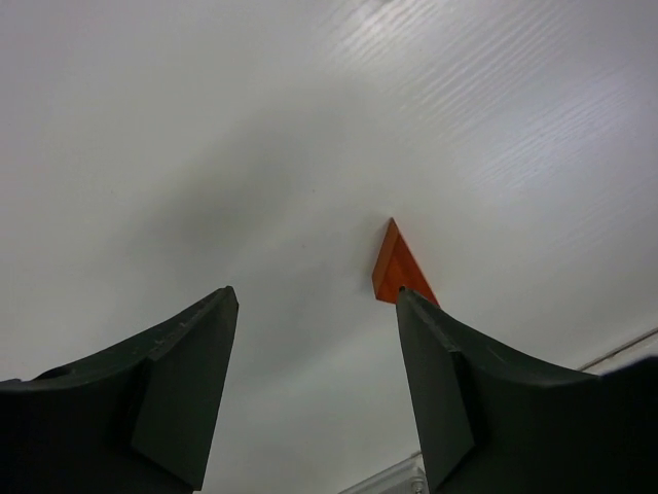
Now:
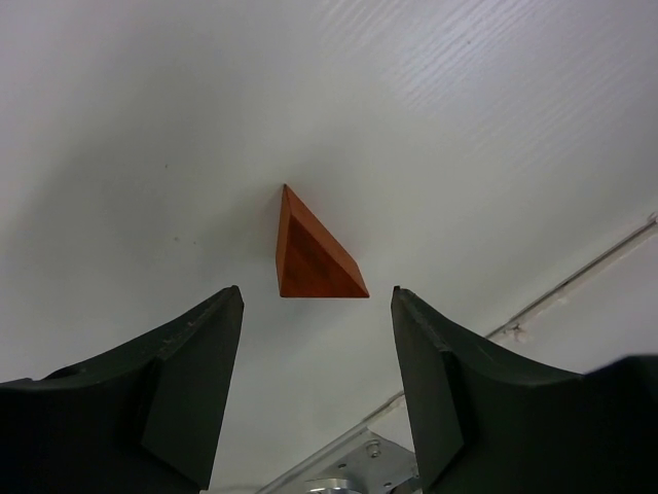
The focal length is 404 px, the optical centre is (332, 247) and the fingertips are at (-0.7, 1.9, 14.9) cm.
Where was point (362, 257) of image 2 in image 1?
[441, 289]
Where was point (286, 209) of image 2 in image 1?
[388, 238]
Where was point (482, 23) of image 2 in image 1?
[554, 123]
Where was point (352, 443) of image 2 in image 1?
[398, 477]
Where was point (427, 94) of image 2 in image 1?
[506, 167]
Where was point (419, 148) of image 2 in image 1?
[497, 207]
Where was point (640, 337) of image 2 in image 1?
out of view
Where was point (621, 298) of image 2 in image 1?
out of view
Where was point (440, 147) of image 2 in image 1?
[513, 209]
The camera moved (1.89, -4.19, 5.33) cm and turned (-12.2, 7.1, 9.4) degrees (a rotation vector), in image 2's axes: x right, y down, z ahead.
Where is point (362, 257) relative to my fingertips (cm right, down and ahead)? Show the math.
Same point in image 1: (441, 289)
Lens distortion: small
Without the rotation = (441, 289) rotated by (12.2, -7.1, -9.4) degrees = (387, 189)
Parallax in y = 189 − 257 = -68 px
Pixels from centre = 189 − 247 = -58 px
Depth = (focal length × move down − pixels from centre × move ahead) ÷ parallax = (404 × (-4.19) − (-58) × 5.33) ÷ (-68) = (-1692.76 − (-309.14)) ÷ (-68) = -1383.62 ÷ (-68) = 20.3 cm
Right of the camera = (x − centre x) × depth ÷ focal length = (362 − 332) × 20.3 ÷ 404 = 1.5 cm
Down from the camera = (y − centre y) × depth ÷ focal length = (257 − 247) × 20.3 ÷ 404 = 0.5 cm
From the fingertips = (right, down, depth) − fingertips = (1.5, 0.5, 20.3) − (-0.7, 1.9, 14.9) = (2.2, -1.4, 5.4) cm
Between the fingers? no
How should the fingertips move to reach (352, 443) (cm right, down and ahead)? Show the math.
Same point in image 1: (398, 477)
Lens distortion: small
Without the rotation = (398, 477) rotated by (12.2, -7.1, -9.4) degrees = (370, 363)
Parallax in y = 363 − 443 = -80 px
Pixels from centre = 363 − 247 = 116 px
Depth = (focal length × move down − pixels from centre × move ahead) ÷ parallax = (404 × (-4.19) − 116 × 5.33) ÷ (-80) = (-1692.76 − 618.28) ÷ (-80) = -2311.04 ÷ (-80) = 28.9 cm
Right of the camera = (x − centre x) × depth ÷ focal length = (352 − 332) × 28.9 ÷ 404 = 1.4 cm
Down from the camera = (y − centre y) × depth ÷ focal length = (443 − 247) × 28.9 ÷ 404 = 14.0 cm
From the fingertips = (right, down, depth) − fingertips = (1.4, 14.0, 28.9) − (-0.7, 1.9, 14.9) = (2.1, 12.1, 14.0) cm
Between the fingers? no
